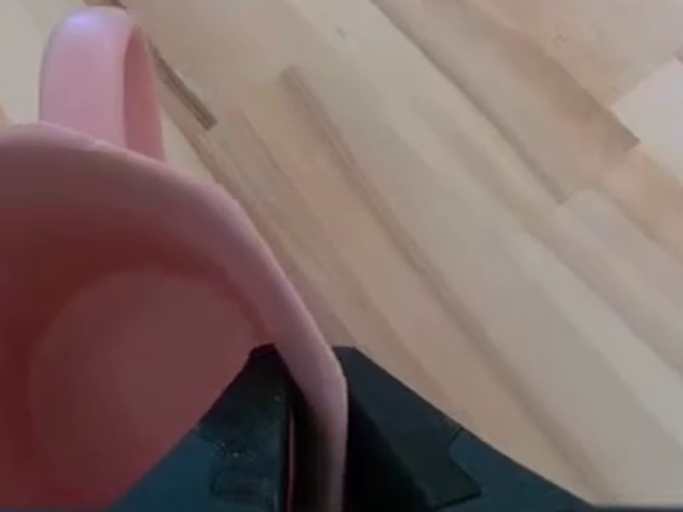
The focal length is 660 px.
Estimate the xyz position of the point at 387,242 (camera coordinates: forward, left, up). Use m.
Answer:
(0.186, -0.012, 0.004)

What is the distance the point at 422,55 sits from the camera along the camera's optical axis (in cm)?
19.8

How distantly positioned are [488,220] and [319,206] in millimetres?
46

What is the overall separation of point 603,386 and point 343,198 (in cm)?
8.3

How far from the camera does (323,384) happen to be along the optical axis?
8.8 cm

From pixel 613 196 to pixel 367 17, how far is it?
8.7cm

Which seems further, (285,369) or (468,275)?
(468,275)

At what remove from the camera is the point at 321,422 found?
0.288 feet

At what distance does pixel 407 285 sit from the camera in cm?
18.3

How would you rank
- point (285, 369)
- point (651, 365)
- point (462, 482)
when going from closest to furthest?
point (462, 482)
point (285, 369)
point (651, 365)

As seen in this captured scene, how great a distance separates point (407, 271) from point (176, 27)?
0.358 ft

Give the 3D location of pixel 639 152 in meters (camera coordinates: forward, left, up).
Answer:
(0.185, -0.078, 0.027)

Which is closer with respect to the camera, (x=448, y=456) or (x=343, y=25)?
(x=448, y=456)

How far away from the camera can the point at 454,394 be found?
17.5 cm

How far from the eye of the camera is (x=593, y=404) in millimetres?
172

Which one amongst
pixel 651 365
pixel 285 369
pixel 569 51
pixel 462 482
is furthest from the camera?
pixel 569 51

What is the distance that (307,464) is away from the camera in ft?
0.292

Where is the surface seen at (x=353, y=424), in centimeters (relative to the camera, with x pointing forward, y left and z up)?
(8.8, -0.1, -2.2)

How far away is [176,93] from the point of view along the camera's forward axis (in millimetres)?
203

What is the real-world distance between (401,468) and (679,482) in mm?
124

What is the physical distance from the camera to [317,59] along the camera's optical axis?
201 mm

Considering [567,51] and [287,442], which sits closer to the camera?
[287,442]

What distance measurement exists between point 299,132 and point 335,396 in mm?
122
